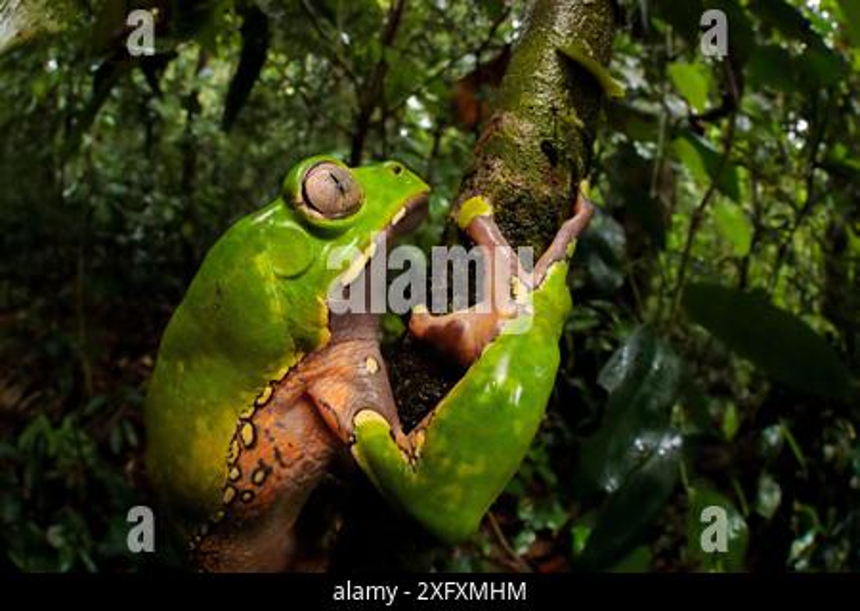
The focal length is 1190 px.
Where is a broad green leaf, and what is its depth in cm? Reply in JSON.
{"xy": [631, 445], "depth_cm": 64.8}
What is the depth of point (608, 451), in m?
0.645
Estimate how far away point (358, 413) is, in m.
0.479
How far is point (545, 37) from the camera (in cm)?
51.2
